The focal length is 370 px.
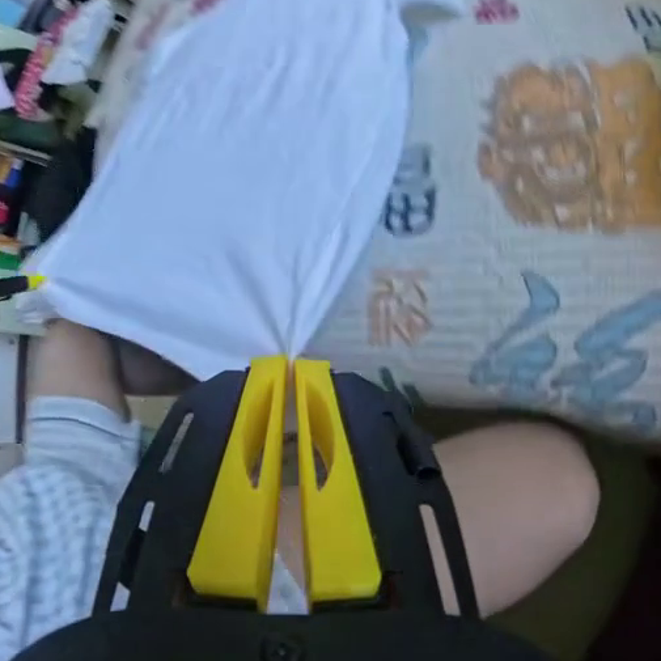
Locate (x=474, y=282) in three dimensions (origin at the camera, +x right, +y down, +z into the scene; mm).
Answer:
(104, -36, 259)

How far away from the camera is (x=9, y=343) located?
214.8 centimetres

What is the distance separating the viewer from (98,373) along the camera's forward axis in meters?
0.528

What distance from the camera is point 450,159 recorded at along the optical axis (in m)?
0.278

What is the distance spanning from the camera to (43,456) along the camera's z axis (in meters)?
0.387

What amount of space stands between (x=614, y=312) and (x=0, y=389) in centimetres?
330.4

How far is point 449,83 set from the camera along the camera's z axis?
0.933ft

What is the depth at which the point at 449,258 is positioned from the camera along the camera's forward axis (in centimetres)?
27.1

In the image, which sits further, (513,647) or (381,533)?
(381,533)

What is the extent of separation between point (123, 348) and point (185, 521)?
66.1 cm

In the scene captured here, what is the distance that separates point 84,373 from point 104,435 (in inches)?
5.54

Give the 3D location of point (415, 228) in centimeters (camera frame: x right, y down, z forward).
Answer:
(6.8, -8.2, 28.8)

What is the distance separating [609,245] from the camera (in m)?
0.212

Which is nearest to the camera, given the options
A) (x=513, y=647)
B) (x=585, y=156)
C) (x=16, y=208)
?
(x=513, y=647)

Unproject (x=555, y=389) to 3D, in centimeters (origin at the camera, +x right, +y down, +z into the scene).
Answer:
(15.9, 3.7, 23.3)

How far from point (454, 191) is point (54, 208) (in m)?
0.888

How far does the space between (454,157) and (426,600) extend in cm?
30.2

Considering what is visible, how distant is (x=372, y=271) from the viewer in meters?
0.304

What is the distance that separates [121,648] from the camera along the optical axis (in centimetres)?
3.5

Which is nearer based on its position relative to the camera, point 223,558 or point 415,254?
point 223,558

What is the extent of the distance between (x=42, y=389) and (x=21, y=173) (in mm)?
2117

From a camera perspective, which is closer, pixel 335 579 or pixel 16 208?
pixel 335 579

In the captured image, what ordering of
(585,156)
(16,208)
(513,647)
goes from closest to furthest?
(513,647) → (585,156) → (16,208)
